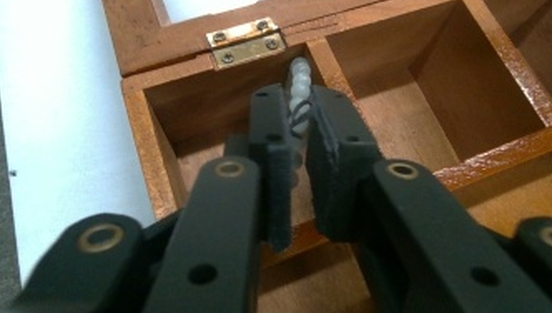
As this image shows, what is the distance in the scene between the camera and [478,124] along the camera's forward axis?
0.147m

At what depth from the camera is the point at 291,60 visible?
12.7cm

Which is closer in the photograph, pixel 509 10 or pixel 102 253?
pixel 102 253

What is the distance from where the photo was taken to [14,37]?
0.558 feet

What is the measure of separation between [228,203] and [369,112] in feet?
0.395

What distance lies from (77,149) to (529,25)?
22.2 centimetres

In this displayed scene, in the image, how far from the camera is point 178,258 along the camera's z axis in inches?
2.13

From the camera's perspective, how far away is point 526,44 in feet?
0.603

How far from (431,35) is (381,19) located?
0.120 feet

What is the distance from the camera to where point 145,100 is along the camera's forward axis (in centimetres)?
11.1

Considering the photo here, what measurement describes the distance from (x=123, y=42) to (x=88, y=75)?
5.7 cm

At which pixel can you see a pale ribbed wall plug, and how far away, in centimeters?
[298,92], 10.5 centimeters

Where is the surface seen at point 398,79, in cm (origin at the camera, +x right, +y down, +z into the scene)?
(5.9, -3.8, 17.5)

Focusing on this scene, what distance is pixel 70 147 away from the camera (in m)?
0.155

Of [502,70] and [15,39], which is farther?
[15,39]

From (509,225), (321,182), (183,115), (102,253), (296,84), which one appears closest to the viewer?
(102,253)

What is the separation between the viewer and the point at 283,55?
124 millimetres

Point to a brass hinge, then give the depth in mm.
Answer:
(246, 39), 122 mm

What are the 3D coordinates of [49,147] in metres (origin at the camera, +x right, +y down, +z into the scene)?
(-0.099, -0.004, 0.155)
